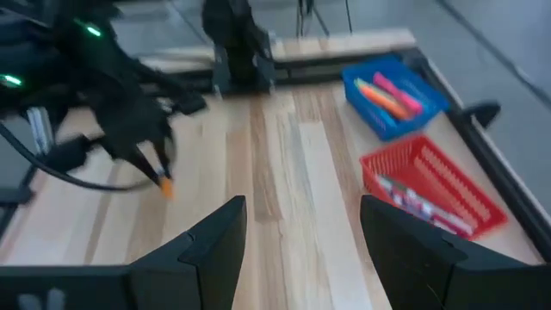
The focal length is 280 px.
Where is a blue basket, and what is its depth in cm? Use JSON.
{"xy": [389, 127], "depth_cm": 44.3}
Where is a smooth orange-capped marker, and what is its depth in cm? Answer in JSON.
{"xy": [167, 189], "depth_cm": 38.7}
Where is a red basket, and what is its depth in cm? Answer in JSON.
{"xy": [410, 160], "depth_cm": 43.1}
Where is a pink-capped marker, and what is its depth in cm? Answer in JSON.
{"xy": [383, 83], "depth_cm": 51.6}
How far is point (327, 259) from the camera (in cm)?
35.9
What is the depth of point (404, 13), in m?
2.447
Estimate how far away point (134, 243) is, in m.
0.383
